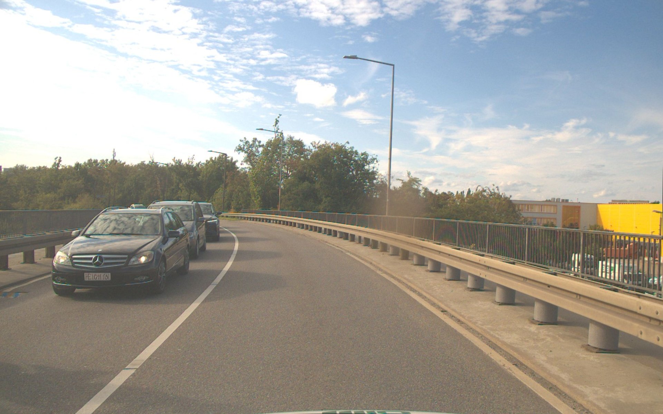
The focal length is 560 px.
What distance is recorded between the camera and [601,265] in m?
10.6

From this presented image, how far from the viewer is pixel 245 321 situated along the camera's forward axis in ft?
24.7

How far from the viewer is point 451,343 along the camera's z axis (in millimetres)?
6249

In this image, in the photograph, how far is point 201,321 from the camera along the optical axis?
7.49 meters

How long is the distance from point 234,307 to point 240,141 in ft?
202

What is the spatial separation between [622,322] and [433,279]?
6133mm

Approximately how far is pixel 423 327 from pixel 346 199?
5004cm

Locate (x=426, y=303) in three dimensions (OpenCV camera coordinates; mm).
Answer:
(1404, 1486, 8741)

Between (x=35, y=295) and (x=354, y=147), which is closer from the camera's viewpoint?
(x=35, y=295)

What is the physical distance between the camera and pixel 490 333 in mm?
6497

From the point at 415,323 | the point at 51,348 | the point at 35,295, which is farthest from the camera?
the point at 35,295

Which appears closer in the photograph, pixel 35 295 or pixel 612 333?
pixel 612 333

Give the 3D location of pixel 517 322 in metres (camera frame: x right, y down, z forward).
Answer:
(2.26, 1.43, 6.99)

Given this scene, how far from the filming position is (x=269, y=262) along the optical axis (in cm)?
1512

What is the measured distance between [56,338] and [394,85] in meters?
24.1

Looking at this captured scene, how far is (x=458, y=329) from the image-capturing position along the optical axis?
6.90 meters

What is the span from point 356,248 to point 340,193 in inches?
1533

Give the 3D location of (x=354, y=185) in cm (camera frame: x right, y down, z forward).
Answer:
(177, -180, 5743)

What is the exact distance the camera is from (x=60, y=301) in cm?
892

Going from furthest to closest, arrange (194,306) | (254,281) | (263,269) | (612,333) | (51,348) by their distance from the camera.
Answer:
(263,269) → (254,281) → (194,306) → (51,348) → (612,333)

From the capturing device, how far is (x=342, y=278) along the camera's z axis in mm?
11832

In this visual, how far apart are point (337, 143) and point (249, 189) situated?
1321cm

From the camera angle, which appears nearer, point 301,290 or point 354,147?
point 301,290
